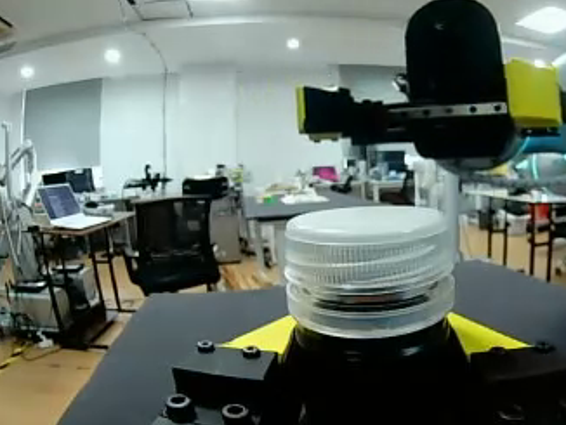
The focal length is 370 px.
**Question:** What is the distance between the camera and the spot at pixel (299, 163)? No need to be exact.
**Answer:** About 3.9 m.

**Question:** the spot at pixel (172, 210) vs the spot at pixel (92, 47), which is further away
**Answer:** The spot at pixel (92, 47).

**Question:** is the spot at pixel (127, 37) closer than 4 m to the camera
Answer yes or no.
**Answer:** Yes.

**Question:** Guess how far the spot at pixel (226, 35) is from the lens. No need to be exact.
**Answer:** About 3.1 m.

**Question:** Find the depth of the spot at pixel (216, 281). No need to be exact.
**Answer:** About 1.9 m.

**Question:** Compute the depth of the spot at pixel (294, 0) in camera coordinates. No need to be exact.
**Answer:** About 2.6 m.

